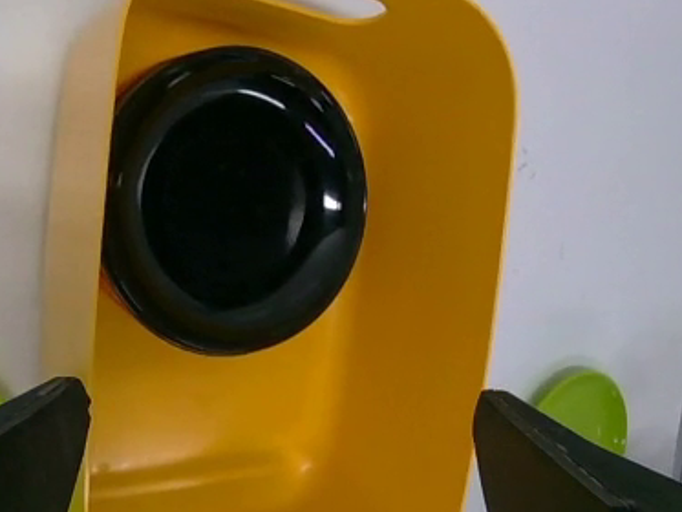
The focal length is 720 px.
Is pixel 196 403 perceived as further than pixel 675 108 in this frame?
No

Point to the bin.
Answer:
[432, 293]

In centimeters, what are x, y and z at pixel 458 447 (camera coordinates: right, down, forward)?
(6.3, 10.4, 38.6)

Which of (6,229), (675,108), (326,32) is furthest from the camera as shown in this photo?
(675,108)

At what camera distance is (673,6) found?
0.643 meters

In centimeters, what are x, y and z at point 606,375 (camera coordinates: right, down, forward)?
(23.0, 10.5, 62.8)

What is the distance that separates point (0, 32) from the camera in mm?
327

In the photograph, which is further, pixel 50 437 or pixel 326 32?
pixel 326 32

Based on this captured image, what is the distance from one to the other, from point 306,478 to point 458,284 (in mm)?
164

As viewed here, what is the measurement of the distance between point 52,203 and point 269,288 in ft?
0.377

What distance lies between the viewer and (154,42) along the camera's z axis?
362 millimetres

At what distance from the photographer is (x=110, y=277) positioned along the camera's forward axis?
0.322m

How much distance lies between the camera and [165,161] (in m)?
0.328

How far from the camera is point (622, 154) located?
0.626m

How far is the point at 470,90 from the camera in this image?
383 millimetres

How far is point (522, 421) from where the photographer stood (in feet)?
0.393

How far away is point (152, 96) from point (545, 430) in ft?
0.840

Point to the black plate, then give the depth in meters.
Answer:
(236, 198), 0.363 meters

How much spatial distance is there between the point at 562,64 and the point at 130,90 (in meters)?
0.360
